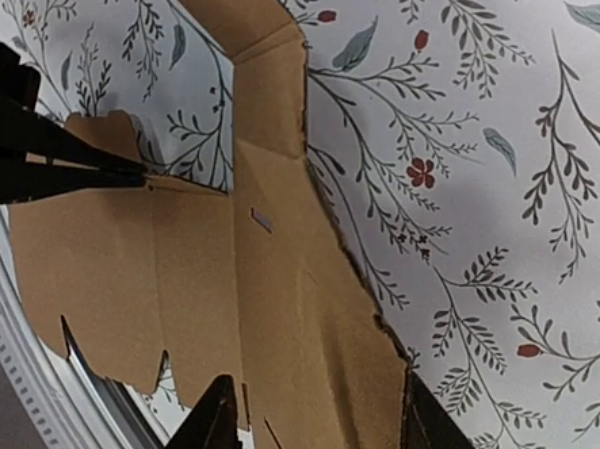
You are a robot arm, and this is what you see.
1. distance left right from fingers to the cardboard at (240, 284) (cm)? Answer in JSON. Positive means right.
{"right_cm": -3.7}
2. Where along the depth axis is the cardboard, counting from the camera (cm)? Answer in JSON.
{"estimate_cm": 23.8}
